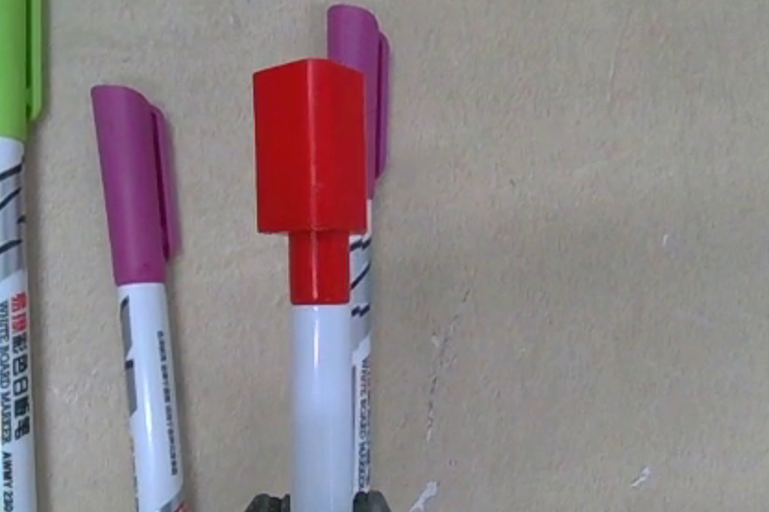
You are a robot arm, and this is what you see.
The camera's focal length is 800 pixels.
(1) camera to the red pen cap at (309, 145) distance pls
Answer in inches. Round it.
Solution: Roughly 4 in from the viewpoint.
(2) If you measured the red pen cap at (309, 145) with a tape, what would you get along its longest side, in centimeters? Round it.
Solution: Looks like 3 cm.
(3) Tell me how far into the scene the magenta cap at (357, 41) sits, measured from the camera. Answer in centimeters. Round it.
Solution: Maybe 17 cm.
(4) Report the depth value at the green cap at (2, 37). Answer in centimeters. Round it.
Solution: 16 cm.
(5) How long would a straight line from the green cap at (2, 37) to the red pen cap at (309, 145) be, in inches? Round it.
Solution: They're about 4 in apart.
